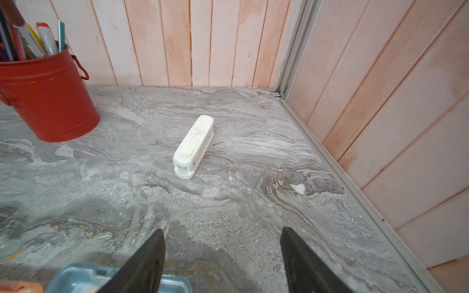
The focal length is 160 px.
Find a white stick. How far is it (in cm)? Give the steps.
Pixel: (194, 146)
Endpoints: (178, 176), (208, 115)
Span in the image = sqrt((208 - 178)^2 + (176 - 115)^2) = 68 px
Actual span ≈ 10.6 cm
Distance = focal length * actual span / span in the image = 160 * 10.6 / 68 = 24.9 cm
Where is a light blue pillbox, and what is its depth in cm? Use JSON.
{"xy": [84, 279], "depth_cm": 14.5}
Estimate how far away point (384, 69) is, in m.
0.276
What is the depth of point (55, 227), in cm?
18.1
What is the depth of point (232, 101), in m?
0.419
